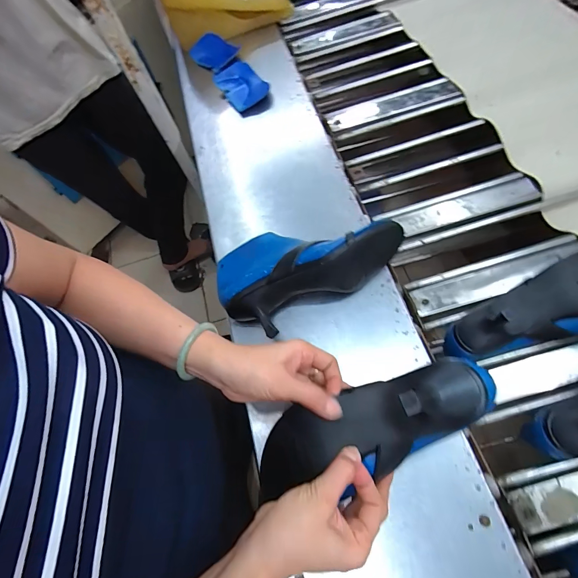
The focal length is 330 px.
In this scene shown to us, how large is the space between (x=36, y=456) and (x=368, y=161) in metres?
0.600

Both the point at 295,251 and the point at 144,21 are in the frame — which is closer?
the point at 295,251

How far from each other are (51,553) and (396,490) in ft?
1.026

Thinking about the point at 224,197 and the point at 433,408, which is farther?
the point at 224,197

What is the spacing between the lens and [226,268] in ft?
1.537

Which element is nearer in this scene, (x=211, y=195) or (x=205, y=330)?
(x=205, y=330)

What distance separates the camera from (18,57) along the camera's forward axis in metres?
0.623

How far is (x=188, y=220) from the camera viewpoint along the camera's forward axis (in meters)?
1.501

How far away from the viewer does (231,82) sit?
2.185 feet

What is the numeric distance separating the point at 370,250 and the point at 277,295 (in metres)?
0.129

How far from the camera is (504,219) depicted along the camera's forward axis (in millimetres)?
524

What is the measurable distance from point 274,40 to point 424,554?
36.56 inches

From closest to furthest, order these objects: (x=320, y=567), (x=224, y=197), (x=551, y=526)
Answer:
(x=320, y=567), (x=551, y=526), (x=224, y=197)

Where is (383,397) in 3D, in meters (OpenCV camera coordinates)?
(0.084, 0.097, 0.291)

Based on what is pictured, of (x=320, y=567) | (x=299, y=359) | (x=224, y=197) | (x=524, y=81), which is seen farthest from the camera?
(x=524, y=81)

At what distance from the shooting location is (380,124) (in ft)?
2.097

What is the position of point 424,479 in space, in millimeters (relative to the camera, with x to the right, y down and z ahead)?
(149, 210, 361)

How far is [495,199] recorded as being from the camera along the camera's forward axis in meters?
0.540

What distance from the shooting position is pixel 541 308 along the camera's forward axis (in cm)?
40.0

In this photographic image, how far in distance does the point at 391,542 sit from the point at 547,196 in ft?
1.802

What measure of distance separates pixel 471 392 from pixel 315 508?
158 mm

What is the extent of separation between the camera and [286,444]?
0.323 m

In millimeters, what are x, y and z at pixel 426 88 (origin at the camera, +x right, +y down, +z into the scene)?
(277, -406, 660)
